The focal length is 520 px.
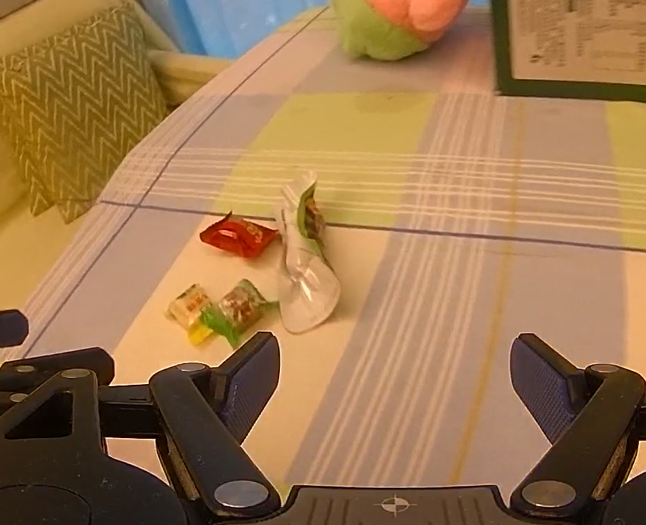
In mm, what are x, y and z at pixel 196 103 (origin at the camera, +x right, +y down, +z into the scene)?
(-140, -169, 542)

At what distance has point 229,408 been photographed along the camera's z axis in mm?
102

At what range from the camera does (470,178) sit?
0.352m

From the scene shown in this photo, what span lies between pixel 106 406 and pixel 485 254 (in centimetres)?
25.8

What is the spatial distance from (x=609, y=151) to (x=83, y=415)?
0.374 meters

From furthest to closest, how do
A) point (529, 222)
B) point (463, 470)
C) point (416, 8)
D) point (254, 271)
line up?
point (416, 8) > point (254, 271) > point (529, 222) > point (463, 470)

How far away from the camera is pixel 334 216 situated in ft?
1.181

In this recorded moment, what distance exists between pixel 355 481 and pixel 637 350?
0.155 metres

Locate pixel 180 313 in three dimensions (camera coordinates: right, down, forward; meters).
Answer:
(-0.088, 0.032, 0.317)

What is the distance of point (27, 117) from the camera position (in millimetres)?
981

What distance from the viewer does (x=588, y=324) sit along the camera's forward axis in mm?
252

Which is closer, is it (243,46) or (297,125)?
(297,125)

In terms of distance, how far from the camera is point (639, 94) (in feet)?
1.197

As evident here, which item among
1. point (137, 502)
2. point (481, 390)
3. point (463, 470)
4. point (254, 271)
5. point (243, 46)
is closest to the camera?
point (137, 502)

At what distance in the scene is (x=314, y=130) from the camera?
17.50 inches

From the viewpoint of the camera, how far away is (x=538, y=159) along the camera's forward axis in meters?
0.350

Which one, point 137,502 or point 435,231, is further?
point 435,231

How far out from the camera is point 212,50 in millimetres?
1299

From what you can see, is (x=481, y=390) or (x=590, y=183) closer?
(x=481, y=390)

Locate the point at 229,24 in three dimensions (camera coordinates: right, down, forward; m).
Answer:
(-0.248, -0.583, 1.207)

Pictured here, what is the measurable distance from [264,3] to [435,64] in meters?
0.773

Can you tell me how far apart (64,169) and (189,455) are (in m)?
1.149

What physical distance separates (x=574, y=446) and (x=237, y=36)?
1317 millimetres
